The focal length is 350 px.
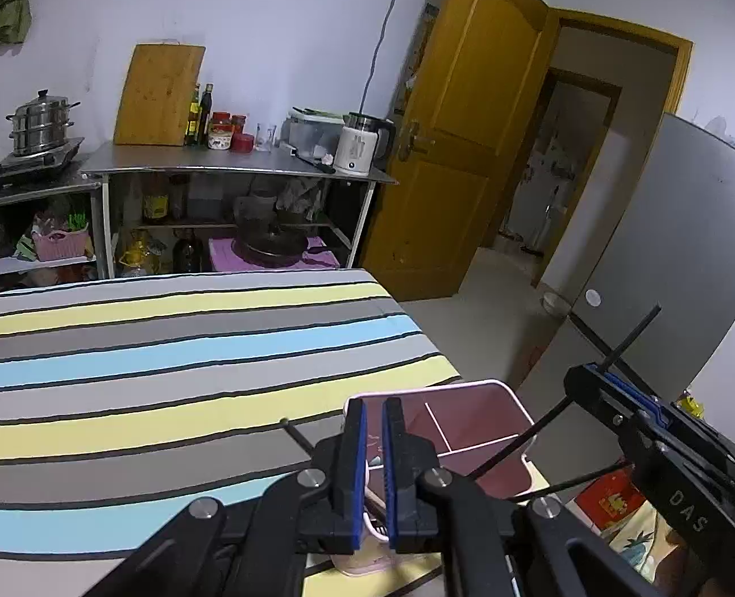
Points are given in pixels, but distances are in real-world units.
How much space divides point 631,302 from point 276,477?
1.053 m

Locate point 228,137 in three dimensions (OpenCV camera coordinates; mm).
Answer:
(-563, -658, 1235)

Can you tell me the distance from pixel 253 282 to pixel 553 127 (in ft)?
11.998

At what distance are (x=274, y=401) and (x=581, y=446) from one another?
1123mm

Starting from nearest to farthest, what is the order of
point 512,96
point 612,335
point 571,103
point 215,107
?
point 612,335
point 215,107
point 512,96
point 571,103

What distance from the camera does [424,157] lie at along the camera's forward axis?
4.870ft

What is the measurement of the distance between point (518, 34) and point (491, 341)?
1706mm

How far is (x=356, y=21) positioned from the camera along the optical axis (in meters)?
1.253

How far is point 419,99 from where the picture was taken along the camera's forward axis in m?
1.299

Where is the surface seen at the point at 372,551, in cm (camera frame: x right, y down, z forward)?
(0.3, 17.8, 20.0)

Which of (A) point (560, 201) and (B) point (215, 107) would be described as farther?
(A) point (560, 201)

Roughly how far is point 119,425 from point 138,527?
11.3cm

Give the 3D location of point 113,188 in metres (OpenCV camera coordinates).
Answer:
(-0.903, -0.408, 0.965)

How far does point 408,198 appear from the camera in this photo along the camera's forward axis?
1.581m

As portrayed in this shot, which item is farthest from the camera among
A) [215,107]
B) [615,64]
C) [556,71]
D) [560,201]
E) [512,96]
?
[560,201]

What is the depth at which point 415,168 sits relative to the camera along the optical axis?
1.495 m

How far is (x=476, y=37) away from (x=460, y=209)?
0.935 metres

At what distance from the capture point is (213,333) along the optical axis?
428 mm

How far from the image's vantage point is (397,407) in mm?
112

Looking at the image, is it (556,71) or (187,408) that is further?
(556,71)

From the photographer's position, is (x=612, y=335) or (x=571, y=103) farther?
(x=571, y=103)

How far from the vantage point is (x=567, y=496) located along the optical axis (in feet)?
3.301

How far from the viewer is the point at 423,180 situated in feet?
5.109
